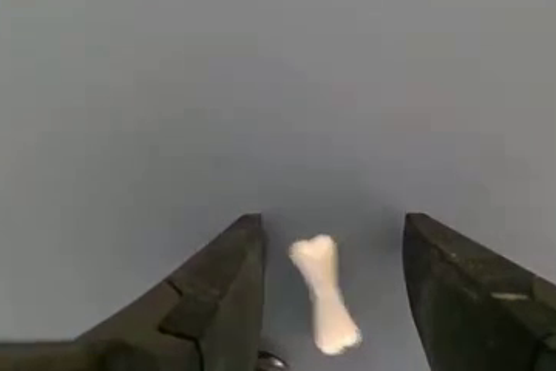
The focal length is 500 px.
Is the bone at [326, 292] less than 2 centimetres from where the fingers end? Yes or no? yes
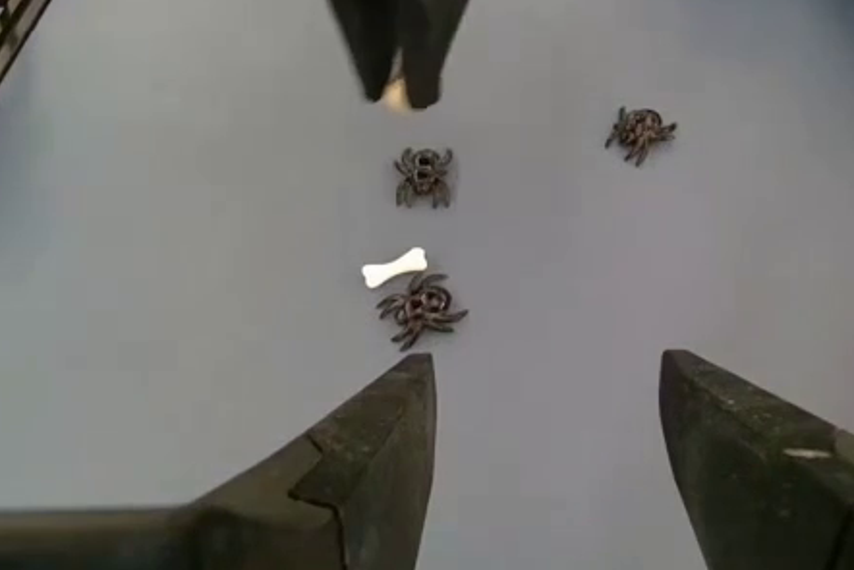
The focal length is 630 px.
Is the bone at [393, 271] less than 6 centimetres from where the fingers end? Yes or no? no
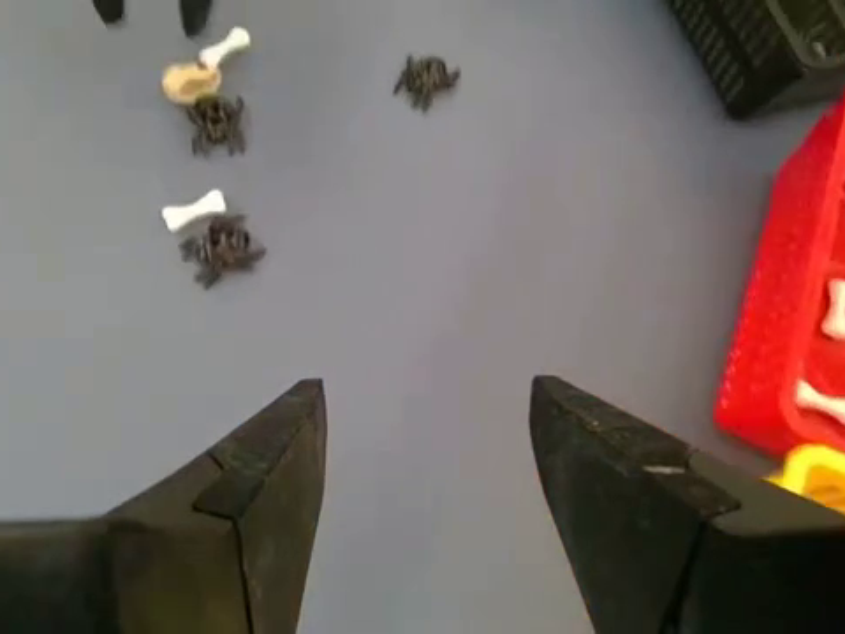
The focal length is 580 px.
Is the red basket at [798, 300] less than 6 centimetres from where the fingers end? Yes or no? no
